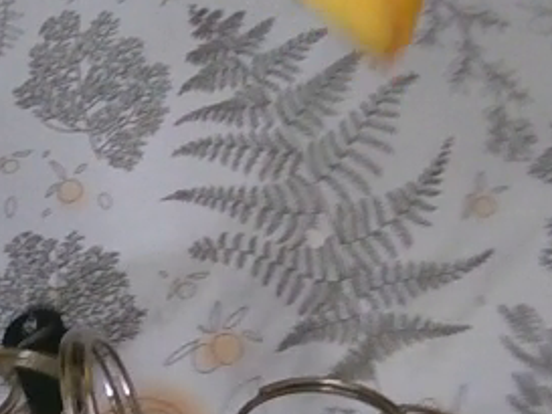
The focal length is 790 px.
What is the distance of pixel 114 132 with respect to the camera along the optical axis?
29.1 centimetres

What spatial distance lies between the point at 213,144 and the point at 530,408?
13.8 centimetres

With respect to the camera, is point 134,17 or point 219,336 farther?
point 134,17

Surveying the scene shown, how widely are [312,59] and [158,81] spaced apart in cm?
5.8

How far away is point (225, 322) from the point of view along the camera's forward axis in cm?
26.1

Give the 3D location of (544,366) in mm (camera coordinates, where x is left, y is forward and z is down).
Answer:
(-84, 257, 51)

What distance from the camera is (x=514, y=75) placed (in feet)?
0.988

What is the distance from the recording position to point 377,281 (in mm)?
268

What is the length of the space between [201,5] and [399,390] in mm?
165

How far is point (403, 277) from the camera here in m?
0.269

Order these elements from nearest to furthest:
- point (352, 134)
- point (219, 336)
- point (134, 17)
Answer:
point (219, 336)
point (352, 134)
point (134, 17)

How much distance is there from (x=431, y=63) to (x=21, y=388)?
18.7 cm

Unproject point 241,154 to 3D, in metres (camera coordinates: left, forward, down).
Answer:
(0.013, 0.287, -0.019)

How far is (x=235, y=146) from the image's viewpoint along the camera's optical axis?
0.289 m

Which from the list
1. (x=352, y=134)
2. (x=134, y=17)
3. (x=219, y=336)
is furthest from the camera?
(x=134, y=17)

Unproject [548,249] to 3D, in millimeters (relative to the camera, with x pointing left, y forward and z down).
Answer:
(-89, 273, 15)

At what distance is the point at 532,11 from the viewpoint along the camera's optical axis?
313 millimetres

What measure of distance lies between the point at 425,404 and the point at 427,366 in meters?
0.012

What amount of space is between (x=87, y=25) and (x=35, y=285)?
109 millimetres

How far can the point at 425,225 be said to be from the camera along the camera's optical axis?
0.908 feet

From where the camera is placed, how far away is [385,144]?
29.0cm

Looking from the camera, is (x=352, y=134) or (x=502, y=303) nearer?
(x=502, y=303)
